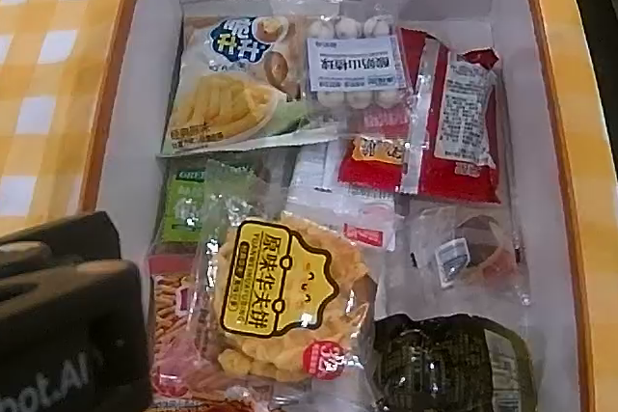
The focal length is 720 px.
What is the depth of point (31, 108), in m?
0.46
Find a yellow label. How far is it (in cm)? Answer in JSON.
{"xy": [277, 283], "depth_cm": 33.4}
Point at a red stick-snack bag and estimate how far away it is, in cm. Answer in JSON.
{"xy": [443, 149], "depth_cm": 38.5}
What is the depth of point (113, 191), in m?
0.34
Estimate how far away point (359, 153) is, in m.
0.39
